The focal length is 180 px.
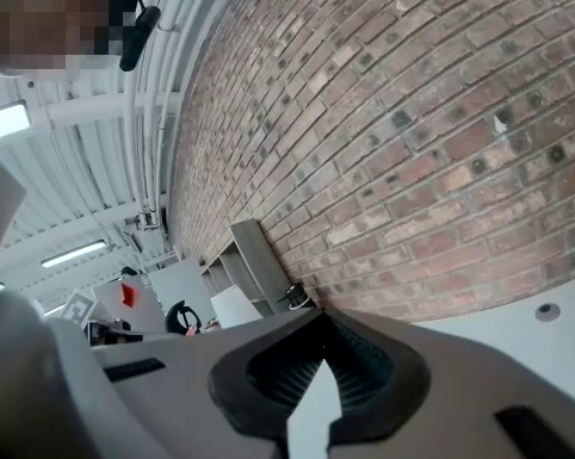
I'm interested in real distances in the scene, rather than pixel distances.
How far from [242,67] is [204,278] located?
4.595ft

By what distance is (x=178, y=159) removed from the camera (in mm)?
1624

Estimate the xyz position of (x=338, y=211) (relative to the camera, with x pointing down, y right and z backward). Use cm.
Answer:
(-5.3, 14.8, -51.5)

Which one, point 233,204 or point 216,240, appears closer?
point 233,204

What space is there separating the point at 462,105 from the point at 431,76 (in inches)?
3.59

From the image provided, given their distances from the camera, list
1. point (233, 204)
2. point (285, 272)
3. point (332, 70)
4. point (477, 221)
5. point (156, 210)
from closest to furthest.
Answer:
point (477, 221) → point (332, 70) → point (285, 272) → point (233, 204) → point (156, 210)

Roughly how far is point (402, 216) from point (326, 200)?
0.23 meters

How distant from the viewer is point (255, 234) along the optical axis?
0.81 meters

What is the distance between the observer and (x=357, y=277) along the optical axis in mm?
540

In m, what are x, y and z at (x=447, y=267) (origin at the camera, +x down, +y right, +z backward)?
(0.100, 0.380, -0.328)

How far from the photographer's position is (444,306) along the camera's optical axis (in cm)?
35.4

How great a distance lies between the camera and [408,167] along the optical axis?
0.33 metres

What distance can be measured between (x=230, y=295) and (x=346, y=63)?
822mm

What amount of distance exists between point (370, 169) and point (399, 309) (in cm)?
42.4

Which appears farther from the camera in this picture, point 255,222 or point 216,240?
point 216,240

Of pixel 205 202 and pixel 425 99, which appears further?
pixel 205 202

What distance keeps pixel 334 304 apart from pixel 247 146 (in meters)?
0.74

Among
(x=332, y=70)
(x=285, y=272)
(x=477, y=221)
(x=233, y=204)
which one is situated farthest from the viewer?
(x=233, y=204)

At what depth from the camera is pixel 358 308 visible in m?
0.58

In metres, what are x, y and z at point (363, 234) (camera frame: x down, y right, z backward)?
(0.015, 0.212, -0.478)

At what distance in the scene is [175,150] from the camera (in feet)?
5.39

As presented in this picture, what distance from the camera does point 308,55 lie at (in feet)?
1.33

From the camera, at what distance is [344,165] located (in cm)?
45.2
